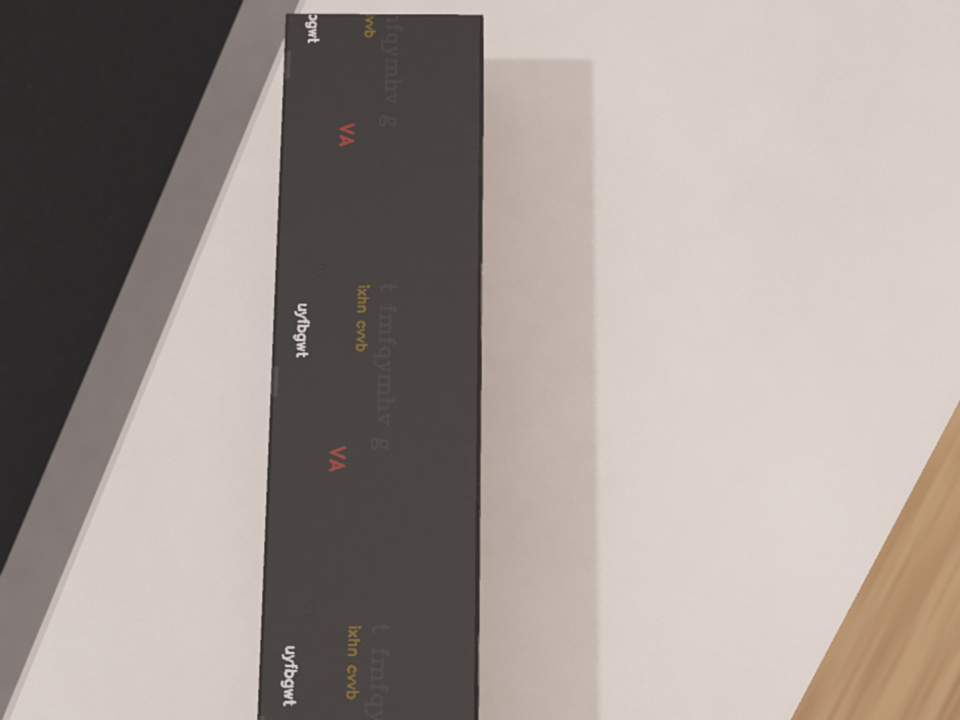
**Pixel (x=474, y=160): less than 0.3 metres from camera?**
no

**Next, the distance between pixel (x=285, y=392) and pixel (x=458, y=676). Roughly is fine.**
Roughly 0.07 metres in a straight line.

**Can you tell how far pixel (x=215, y=168) is from the camera? Roughly is fine.**
Roughly 1.18 metres.

**What's the z-distance of pixel (x=414, y=505) from the camera? Roughly is fine.**
It's roughly 0.34 metres from the lens.

**Let me know the depth of pixel (x=285, y=392). Roughly is fine.**
Around 0.35 metres.

**Estimate the camera's range to pixel (x=298, y=323). Roughly is fine.**
I'd estimate 0.35 metres.

**Please estimate how far pixel (x=414, y=505) lies from pixel (x=298, y=323). Roughly is fine.**
Looks like 0.04 metres.

**Kindly provide the distance between pixel (x=778, y=530) and pixel (x=215, y=168). Roughly is fine.**
They're about 0.85 metres apart.

